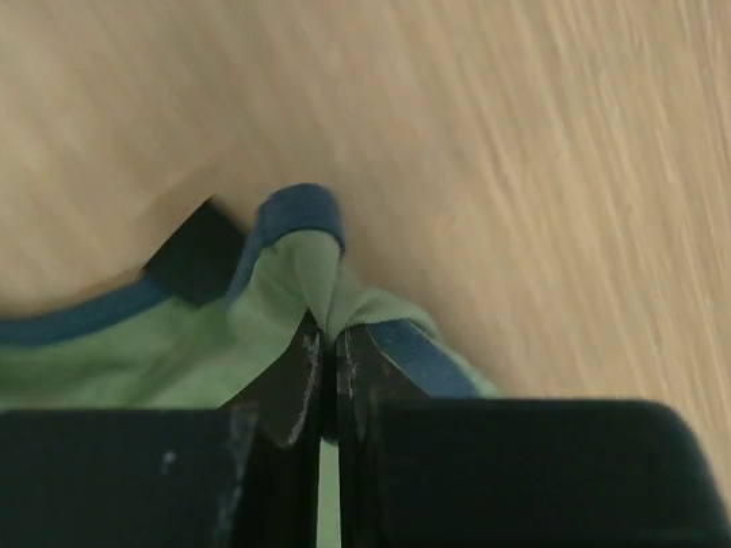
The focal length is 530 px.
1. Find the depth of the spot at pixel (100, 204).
In this image, the depth of the spot at pixel (100, 204) is roughly 20 cm.
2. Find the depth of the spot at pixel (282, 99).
In this image, the depth of the spot at pixel (282, 99) is roughly 22 cm.
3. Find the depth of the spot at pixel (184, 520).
In this image, the depth of the spot at pixel (184, 520) is roughly 3 cm.
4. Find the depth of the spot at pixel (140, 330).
In this image, the depth of the spot at pixel (140, 330) is roughly 21 cm.
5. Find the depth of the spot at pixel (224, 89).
In this image, the depth of the spot at pixel (224, 89) is roughly 21 cm.
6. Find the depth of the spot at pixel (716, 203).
In this image, the depth of the spot at pixel (716, 203) is roughly 33 cm.
